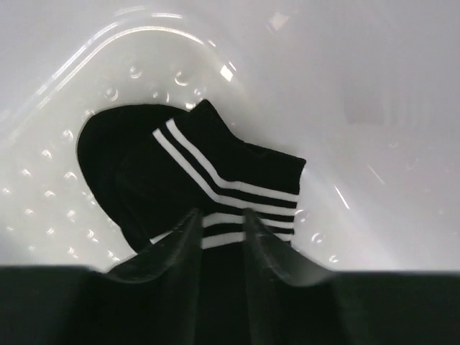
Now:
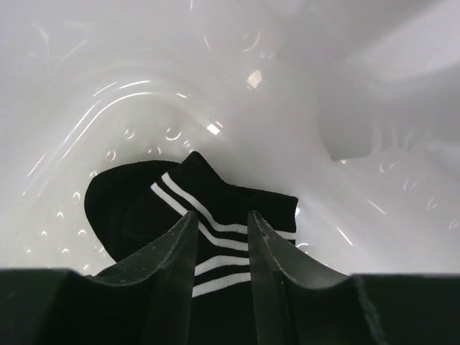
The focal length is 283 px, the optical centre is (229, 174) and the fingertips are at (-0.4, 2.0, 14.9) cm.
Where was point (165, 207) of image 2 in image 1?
[167, 157]
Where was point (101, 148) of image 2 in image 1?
[101, 84]
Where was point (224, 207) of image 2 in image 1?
[230, 163]
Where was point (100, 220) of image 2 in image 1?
[93, 164]
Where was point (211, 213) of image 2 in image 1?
[216, 169]
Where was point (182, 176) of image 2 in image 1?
[189, 126]
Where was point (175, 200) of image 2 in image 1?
[179, 151]
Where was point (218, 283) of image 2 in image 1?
[215, 240]
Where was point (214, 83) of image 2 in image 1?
[236, 25]
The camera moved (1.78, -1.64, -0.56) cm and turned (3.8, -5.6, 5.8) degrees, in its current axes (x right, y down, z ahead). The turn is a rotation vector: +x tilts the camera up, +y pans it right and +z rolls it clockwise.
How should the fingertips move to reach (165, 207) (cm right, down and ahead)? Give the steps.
In image 1: (167, 157)
Lens distortion: small
With the camera's turn undone = (167, 157) rotated by (-3.8, 5.6, -5.8) degrees = (195, 181)
Parallax in x = 195 - 165 = 30 px
Pixels from centre = 195 - 229 = -34 px
Depth = (focal length · move right - pixels from centre · move ahead) / parallax = (283 · 1.78 - (-34) · (-0.56)) / 30 = (503.74 - 19.04) / 30 = 484.7 / 30 = 16.2 cm
Right of the camera = (x - centre x) · depth / focal length = (165 - 229) · 16.2 / 283 = -3.7 cm
Down from the camera = (y - centre y) · depth / focal length = (207 - 174) · 16.2 / 283 = 1.9 cm
From the fingertips = (right, down, depth) - fingertips = (-3.7, 1.9, 16.2) - (-0.4, 2.0, 14.9) = (-3.3, -0.1, 1.3) cm
If I closed now, would that point be between the fingertips? maybe
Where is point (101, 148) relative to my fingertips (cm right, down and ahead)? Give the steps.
In image 1: (101, 84)
Lens distortion: small
With the camera's turn undone = (101, 84) rotated by (-3.8, 5.6, -5.8) degrees = (128, 118)
Parallax in y = 118 - 148 = -30 px
Pixels from centre = 118 - 174 = -56 px
Depth = (focal length · move down - pixels from centre · move ahead) / parallax = (283 · (-1.64) - (-56) · (-0.56)) / (-30) = (-464.12 - 31.36) / (-30) = -495.48 / (-30) = 16.5 cm
Right of the camera = (x - centre x) · depth / focal length = (101 - 229) · 16.5 / 283 = -7.5 cm
Down from the camera = (y - centre y) · depth / focal length = (148 - 174) · 16.5 / 283 = -1.5 cm
From the fingertips = (right, down, depth) - fingertips = (-7.5, -1.5, 16.5) - (-0.4, 2.0, 14.9) = (-7.1, -3.5, 1.6) cm
If I closed now, would that point be between the fingertips? no
